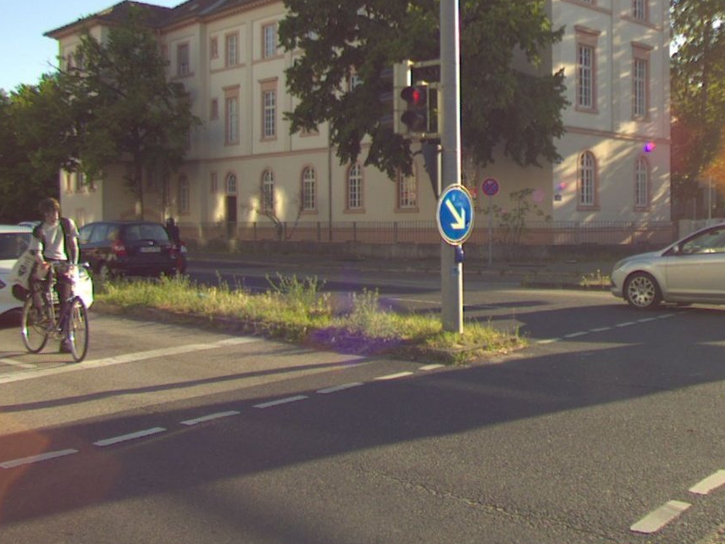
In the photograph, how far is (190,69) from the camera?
162 feet

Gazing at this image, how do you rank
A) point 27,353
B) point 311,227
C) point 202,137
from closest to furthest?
1. point 27,353
2. point 311,227
3. point 202,137

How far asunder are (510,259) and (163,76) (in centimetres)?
3025

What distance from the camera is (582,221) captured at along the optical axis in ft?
106

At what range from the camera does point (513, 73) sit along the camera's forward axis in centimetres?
2840

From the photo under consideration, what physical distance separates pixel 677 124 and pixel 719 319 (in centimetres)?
3255

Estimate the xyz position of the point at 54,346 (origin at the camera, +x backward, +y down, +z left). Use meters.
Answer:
(-10.88, 0.87, 3.73)

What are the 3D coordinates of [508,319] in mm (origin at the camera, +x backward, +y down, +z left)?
(-12595, 692, -2199)

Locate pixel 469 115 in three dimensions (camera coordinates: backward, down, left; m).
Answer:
(-30.34, -5.55, -3.94)

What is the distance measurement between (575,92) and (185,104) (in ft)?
75.1

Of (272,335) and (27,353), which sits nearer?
(27,353)

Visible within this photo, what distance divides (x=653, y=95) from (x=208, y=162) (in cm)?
2540

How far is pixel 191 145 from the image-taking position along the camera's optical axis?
49.8 m

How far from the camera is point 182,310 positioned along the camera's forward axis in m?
13.4

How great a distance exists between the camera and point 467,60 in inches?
1013

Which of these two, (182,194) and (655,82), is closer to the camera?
(655,82)

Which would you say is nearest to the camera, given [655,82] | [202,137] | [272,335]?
[272,335]

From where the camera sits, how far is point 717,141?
36.8 meters

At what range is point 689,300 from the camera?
13.2m

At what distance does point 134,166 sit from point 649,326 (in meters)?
40.5

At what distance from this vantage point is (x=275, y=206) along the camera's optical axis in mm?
44354

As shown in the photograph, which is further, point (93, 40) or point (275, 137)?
point (93, 40)

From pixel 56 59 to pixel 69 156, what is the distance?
5.38m
